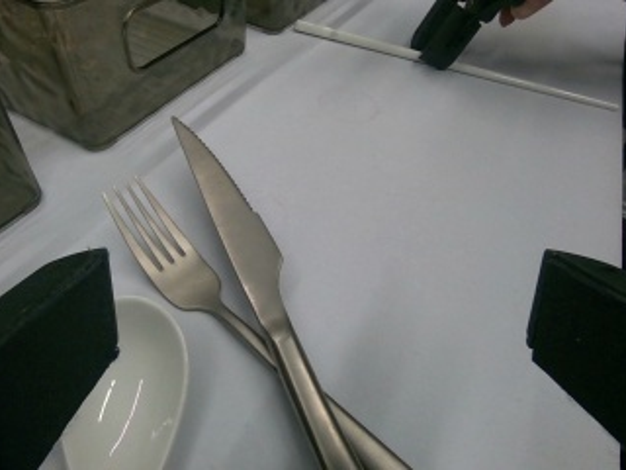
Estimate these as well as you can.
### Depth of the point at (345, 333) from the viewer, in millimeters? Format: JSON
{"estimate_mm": 175}

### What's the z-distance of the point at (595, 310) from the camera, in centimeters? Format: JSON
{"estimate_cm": 6.9}

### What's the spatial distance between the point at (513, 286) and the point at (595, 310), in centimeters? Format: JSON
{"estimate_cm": 14.4}

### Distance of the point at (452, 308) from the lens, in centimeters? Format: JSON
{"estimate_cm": 19.1}

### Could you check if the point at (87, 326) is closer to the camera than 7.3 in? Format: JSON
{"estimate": true}

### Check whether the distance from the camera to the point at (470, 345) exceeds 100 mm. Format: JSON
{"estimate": true}

